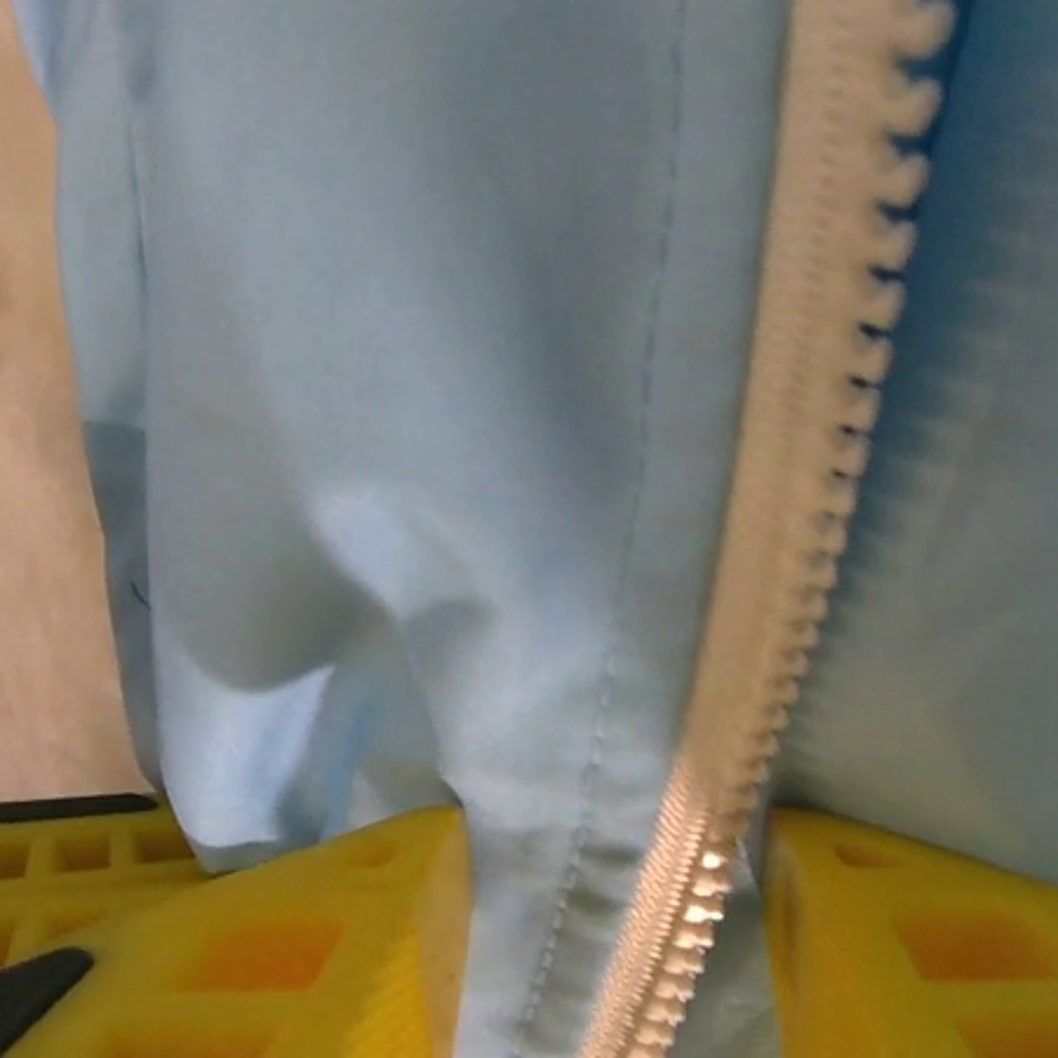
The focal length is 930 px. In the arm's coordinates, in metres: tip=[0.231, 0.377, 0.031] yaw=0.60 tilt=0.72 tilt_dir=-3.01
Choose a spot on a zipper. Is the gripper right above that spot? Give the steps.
Zipper: at (812, 494)
Going straight down, the gripper lands at: (617, 853)
Offset right in the picture ~ 0.022 m
Offset up in the picture ~ 0.039 m
Picture right, in the arm's axes = (cos(yaw), sin(yaw)) = (cos(0.60), sin(0.60)) = (0.825, 0.565)
Picture up, in the arm's axes = (-sin(yaw), cos(yaw)) = (-0.565, 0.825)
Move = offset right * picture right + offset up * picture up = 0.022 * (0.825, 0.565) + 0.039 * (-0.565, 0.825) = (-0.004, 0.045) m
Target = tip + move = (0.231, 0.377) + (-0.004, 0.045) = (0.227, 0.422) m
Distance to move = sqrt((-0.004)**2 + 0.045**2) = 0.045 m
Lined up (within 0.02 m)? 0.045 >= 0.02, so no
